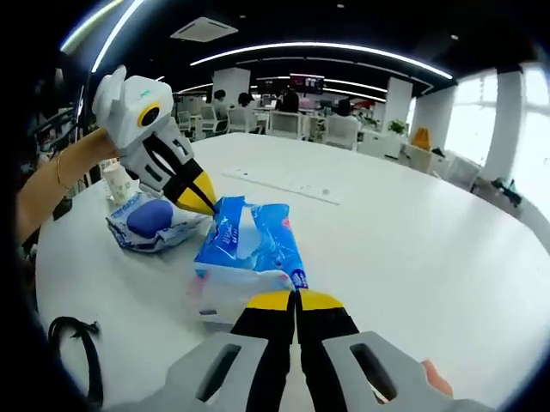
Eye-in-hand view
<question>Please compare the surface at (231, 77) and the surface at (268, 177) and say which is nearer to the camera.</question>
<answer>The surface at (268, 177).</answer>
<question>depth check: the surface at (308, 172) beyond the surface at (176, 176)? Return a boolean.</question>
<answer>True</answer>
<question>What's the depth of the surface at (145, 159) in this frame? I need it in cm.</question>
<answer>14.7 cm.</answer>
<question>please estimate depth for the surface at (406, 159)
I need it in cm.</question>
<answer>252.9 cm.</answer>
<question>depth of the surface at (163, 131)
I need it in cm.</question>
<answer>15.8 cm.</answer>
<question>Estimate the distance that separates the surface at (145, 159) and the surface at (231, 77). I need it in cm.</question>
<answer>576.8 cm.</answer>
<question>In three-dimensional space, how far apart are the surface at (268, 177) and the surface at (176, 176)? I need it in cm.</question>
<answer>27.8 cm.</answer>
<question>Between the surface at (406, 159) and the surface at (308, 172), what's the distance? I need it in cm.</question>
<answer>290.4 cm.</answer>
